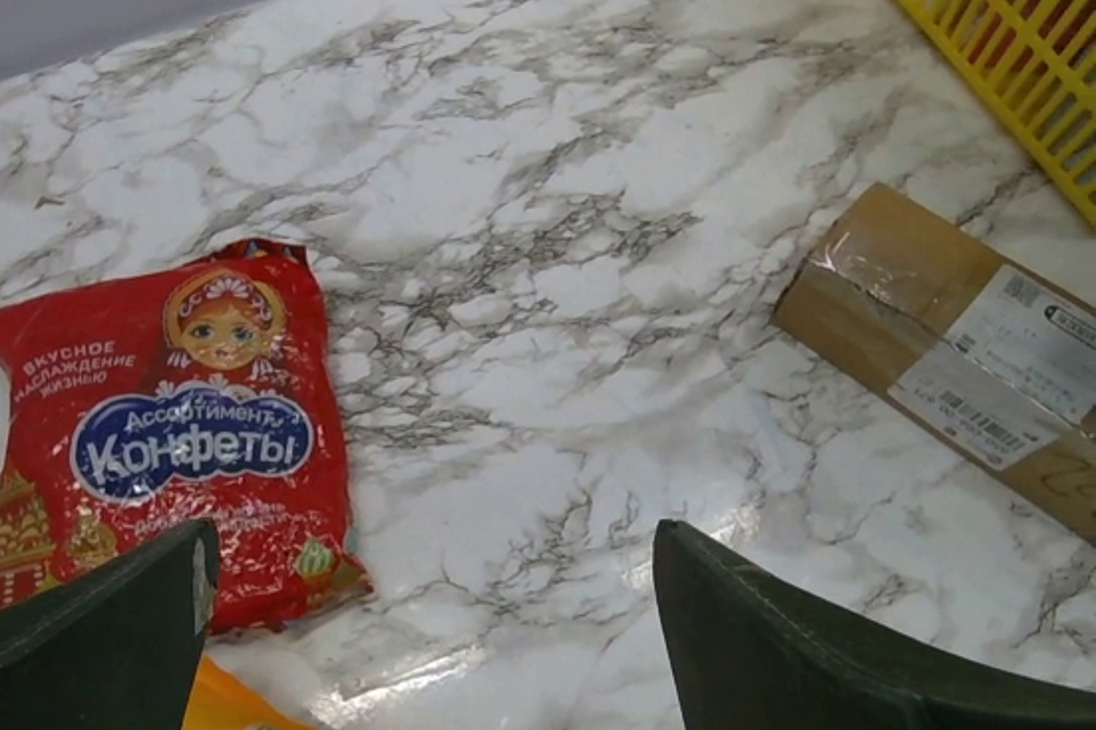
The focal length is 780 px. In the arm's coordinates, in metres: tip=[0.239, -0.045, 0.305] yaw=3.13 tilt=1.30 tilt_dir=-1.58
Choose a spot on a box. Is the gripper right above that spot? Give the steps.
Box: pixel (979, 349)
Going straight down, the gripper lands at: (471, 700)
Error right in the image ≈ 0.268 m
Error up in the image ≈ 0.162 m
Image right, in the arm's axes = (cos(yaw), sin(yaw)) = (cos(3.13), sin(3.13)) = (-1.000, 0.012)
Image up, in the arm's axes = (-sin(yaw), cos(yaw)) = (-0.012, -1.000)
Move = error right × image right + error up × image up = 0.268 × (-1.000, 0.012) + 0.162 × (-0.012, -1.000) = (-0.270, -0.159) m
Target = tip + move = (0.239, -0.045) + (-0.270, -0.159) = (-0.031, -0.204) m
Length of the move = √((-0.270)² + (-0.159)²) = 0.313 m
Lined up (within 0.02 m)? 0.313 ≥ 0.02, so no
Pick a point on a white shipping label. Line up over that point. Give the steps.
White shipping label: pixel (997, 424)
Going straight down, the gripper lands at: (471, 700)
Error right in the image ≈ 0.288 m
Error up in the image ≈ 0.133 m
Image right, in the arm's axes = (cos(yaw), sin(yaw)) = (cos(3.13), sin(3.13)) = (-1.000, 0.012)
Image up, in the arm's axes = (-sin(yaw), cos(yaw)) = (-0.012, -1.000)
Move = error right × image right + error up × image up = 0.288 × (-1.000, 0.012) + 0.133 × (-0.012, -1.000) = (-0.290, -0.130) m
Target = tip + move = (0.239, -0.045) + (-0.290, -0.130) = (-0.051, -0.175) m
Length of the move = √((-0.290)² + (-0.130)²) = 0.318 m
Lined up before the move (within 0.02 m)? 0.318 ≥ 0.02, so no
